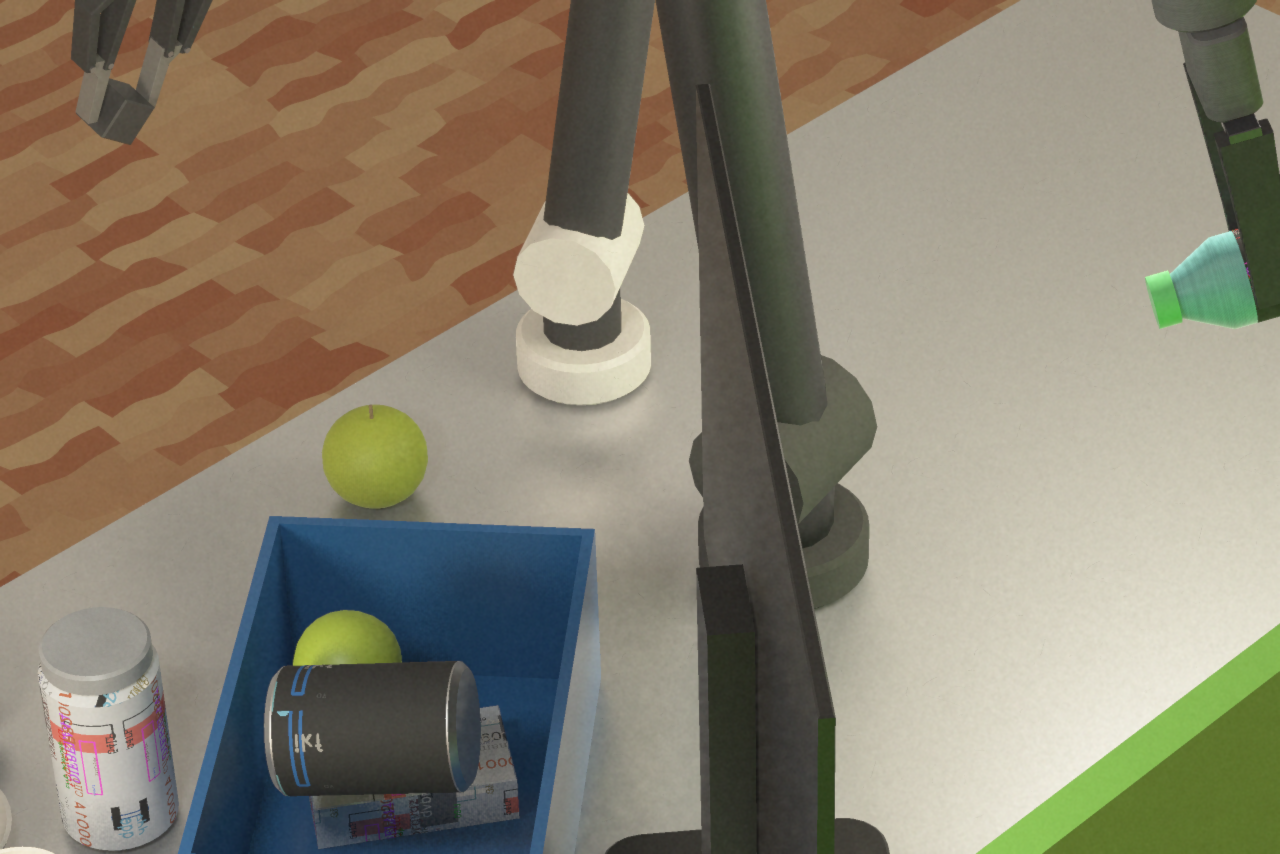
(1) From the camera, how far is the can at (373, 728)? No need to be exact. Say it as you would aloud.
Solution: seven feet
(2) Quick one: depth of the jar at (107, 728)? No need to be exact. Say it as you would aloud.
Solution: seven feet
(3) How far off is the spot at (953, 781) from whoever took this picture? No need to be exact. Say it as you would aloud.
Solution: seven feet
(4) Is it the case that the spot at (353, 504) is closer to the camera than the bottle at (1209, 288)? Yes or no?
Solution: no
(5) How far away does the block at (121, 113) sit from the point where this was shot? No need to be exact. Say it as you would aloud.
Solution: eight feet
